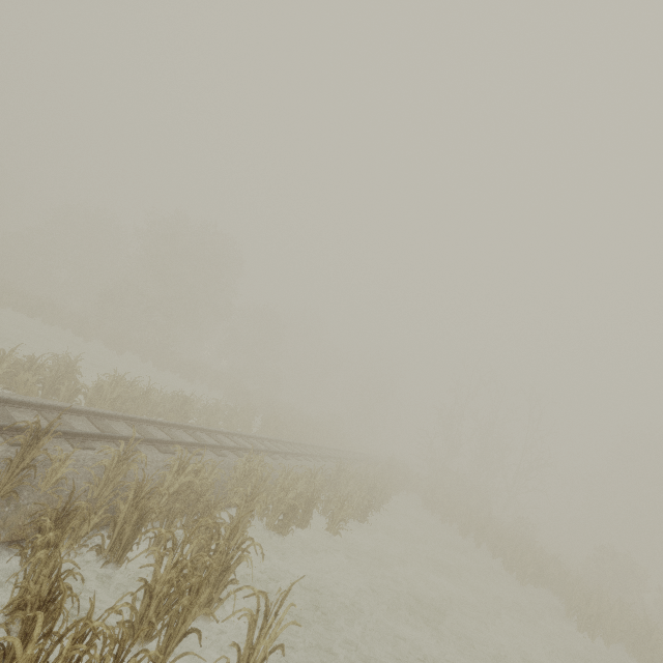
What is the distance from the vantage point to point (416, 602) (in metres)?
10.6

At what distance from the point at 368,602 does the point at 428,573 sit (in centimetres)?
557

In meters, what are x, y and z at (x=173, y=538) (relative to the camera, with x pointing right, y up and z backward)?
(-2.35, -3.07, -4.93)

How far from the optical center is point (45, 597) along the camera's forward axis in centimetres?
386

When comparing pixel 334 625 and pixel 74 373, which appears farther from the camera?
pixel 74 373

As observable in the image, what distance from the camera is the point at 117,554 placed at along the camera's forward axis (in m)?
5.84

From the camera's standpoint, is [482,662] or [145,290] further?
[145,290]

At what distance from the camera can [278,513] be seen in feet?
32.5

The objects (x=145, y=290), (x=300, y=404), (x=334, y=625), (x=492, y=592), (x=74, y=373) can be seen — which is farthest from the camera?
(x=300, y=404)

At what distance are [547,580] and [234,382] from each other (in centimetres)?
2691

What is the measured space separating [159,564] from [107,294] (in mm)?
31116

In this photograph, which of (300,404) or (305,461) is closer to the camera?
(305,461)

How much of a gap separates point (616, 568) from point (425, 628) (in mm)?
24165

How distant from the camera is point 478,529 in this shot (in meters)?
20.6

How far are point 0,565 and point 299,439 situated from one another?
827 inches

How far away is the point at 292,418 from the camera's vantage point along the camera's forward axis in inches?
1120

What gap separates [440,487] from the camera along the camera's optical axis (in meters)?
27.6

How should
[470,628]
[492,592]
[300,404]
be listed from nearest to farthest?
[470,628] < [492,592] < [300,404]

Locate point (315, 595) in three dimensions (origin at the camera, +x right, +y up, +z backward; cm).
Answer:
(-41, -667, -839)

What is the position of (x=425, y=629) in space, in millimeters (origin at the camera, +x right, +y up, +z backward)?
(2609, -8289, -9227)

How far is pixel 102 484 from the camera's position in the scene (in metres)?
6.59
